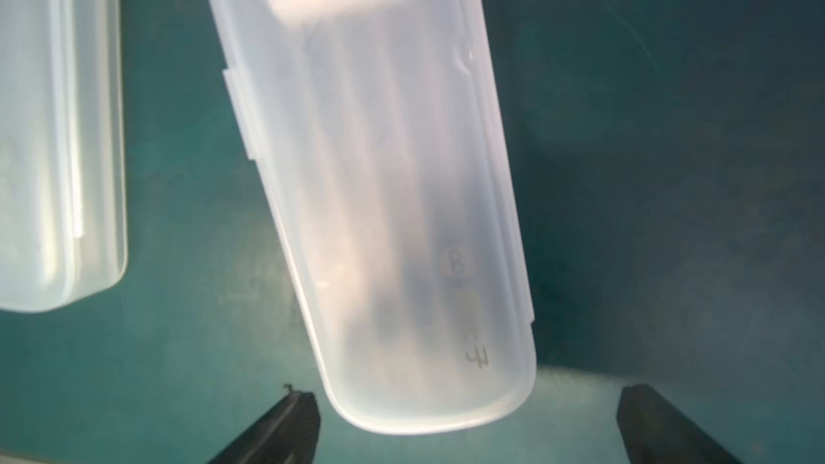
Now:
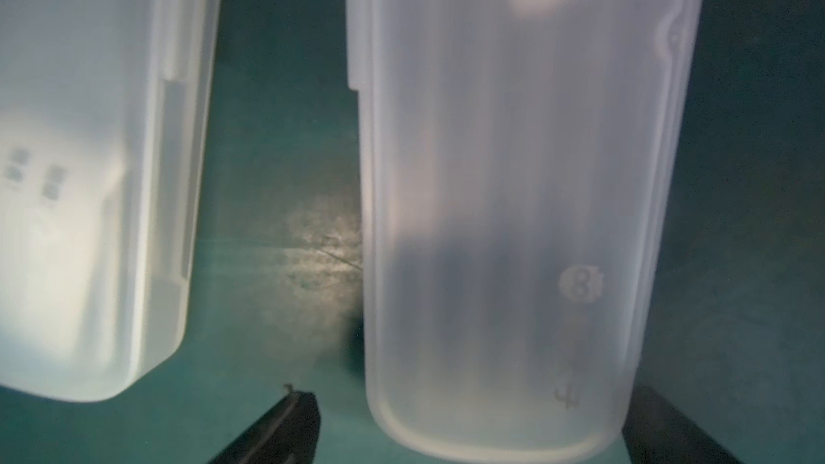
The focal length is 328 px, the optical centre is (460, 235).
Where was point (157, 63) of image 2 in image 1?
out of view
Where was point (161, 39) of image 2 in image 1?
out of view
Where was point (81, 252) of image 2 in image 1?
out of view
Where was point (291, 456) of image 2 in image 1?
on the gripper
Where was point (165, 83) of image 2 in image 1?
out of view
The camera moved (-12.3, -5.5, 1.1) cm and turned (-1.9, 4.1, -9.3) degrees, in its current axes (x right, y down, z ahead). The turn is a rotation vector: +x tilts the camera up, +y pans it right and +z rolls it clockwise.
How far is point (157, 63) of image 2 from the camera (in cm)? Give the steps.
Match in image 1: out of view, so can't triangulate
Depth by eye ≈ 8.2 cm
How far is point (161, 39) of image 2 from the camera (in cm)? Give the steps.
Match in image 1: out of view, so can't triangulate
Depth by eye ≈ 8.1 cm
